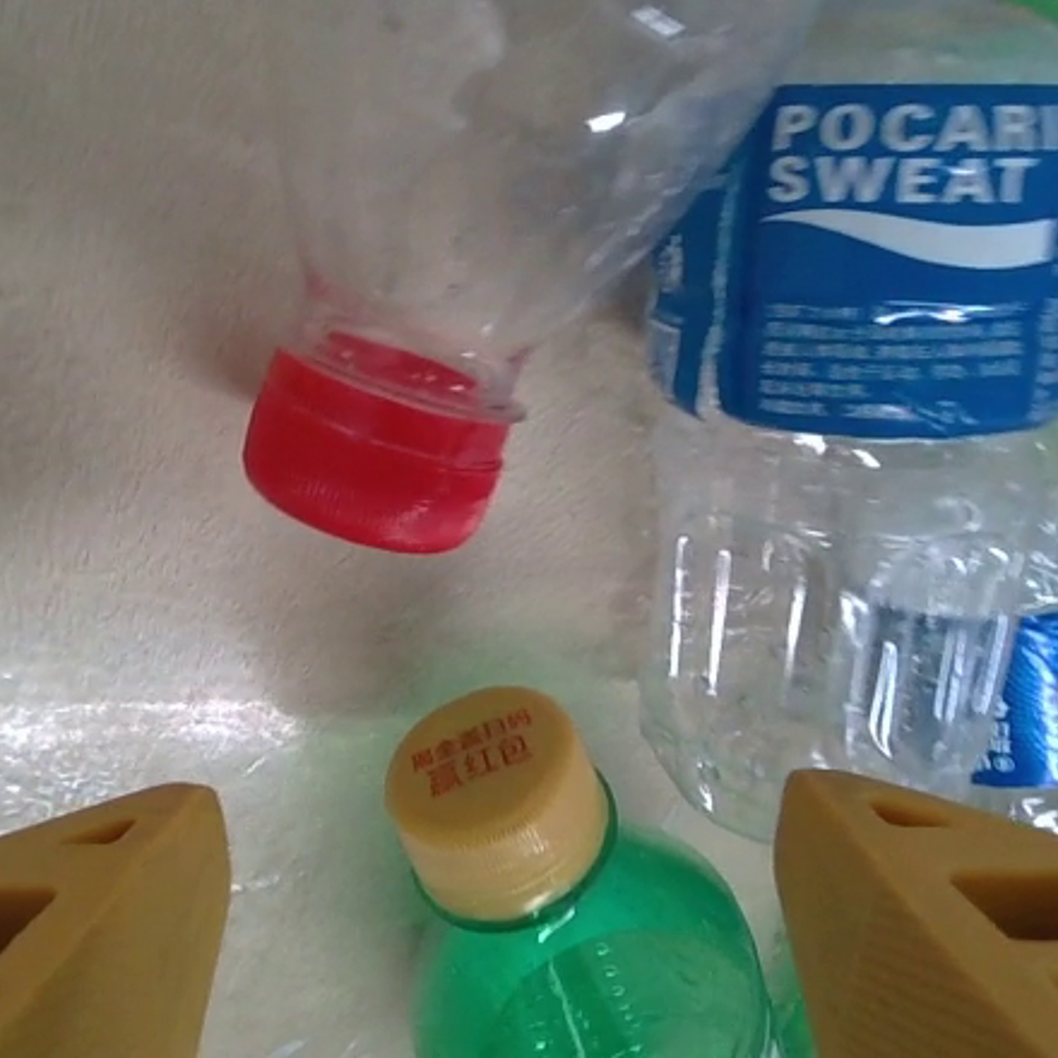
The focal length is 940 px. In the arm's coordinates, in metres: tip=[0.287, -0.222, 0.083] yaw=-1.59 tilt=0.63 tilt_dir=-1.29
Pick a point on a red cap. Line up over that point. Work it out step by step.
Red cap: at (381, 470)
Spot straight below the gripper: (256, 605)
Error right in the image ~ 0.002 m
Error up in the image ~ 0.029 m
Image right, in the arm's axes = (cos(yaw), sin(yaw)) = (cos(-1.59), sin(-1.59)) = (-0.019, -1.000)
Image up, in the arm's axes = (-sin(yaw), cos(yaw)) = (1.000, -0.019)
Move = error right * image right + error up * image up = 0.002 * (-0.019, -1.000) + 0.029 * (1.000, -0.019) = (0.029, -0.003) m
Target = tip + move = (0.287, -0.222) + (0.029, -0.003) = (0.316, -0.225) m
Distance to move = sqrt(0.029**2 + (-0.003)**2) = 0.029 m
Already lined up (within 0.02 m)? 0.029 >= 0.02, so no
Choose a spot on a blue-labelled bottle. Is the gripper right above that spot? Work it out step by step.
Blue-labelled bottle: at (866, 323)
Spot straight below the gripper: (256, 605)
Error right in the image ~ 0.065 m
Error up in the image ~ 0.044 m
Image right, in the arm's axes = (cos(yaw), sin(yaw)) = (cos(-1.59), sin(-1.59)) = (-0.019, -1.000)
Image up, in the arm's axes = (-sin(yaw), cos(yaw)) = (1.000, -0.019)
Move = error right * image right + error up * image up = 0.065 * (-0.019, -1.000) + 0.044 * (1.000, -0.019) = (0.043, -0.066) m
Target = tip + move = (0.287, -0.222) + (0.043, -0.066) = (0.330, -0.288) m
Distance to move = sqrt(0.043**2 + (-0.066)**2) = 0.079 m
Lined up (within 0.02 m)? 0.079 >= 0.02, so no
